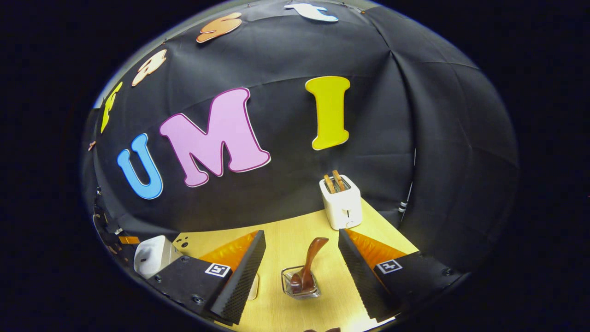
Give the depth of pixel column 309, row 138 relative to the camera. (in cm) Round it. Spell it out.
fifty-one centimetres
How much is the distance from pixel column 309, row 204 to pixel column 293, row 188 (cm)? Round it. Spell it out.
thirteen centimetres
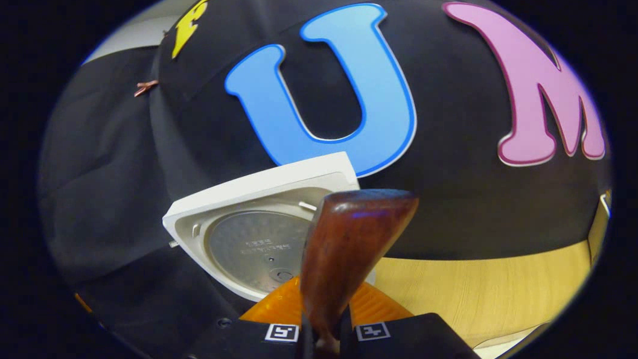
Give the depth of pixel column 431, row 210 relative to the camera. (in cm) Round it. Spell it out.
thirty-two centimetres
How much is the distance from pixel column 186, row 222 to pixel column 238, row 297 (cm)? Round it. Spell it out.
sixty centimetres
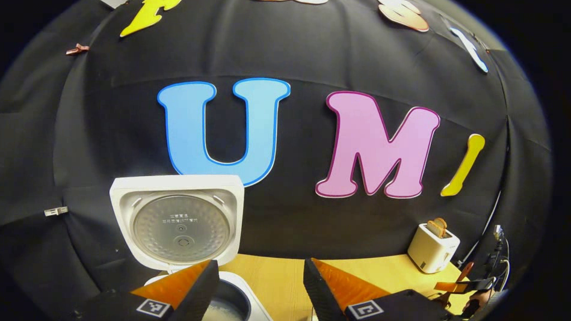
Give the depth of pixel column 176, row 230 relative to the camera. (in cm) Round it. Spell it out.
thirty centimetres
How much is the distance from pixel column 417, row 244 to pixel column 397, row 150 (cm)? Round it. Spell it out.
forty-six centimetres
